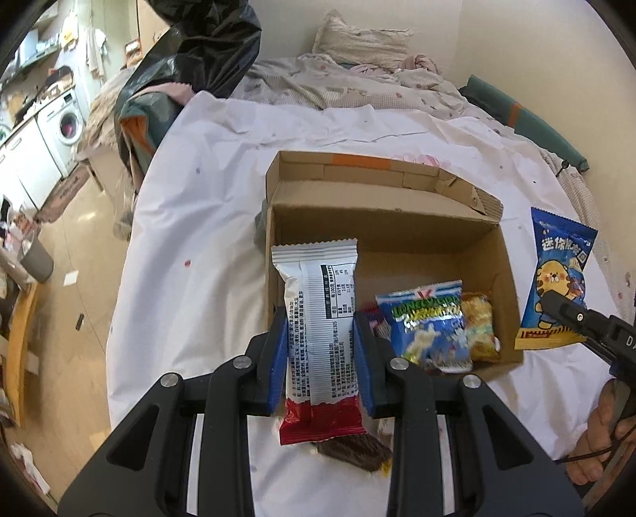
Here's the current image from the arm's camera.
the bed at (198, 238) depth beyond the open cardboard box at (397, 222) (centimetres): 8.9
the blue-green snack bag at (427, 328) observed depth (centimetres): 22.2
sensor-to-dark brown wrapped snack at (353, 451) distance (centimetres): 19.1
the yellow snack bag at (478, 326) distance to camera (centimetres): 23.8
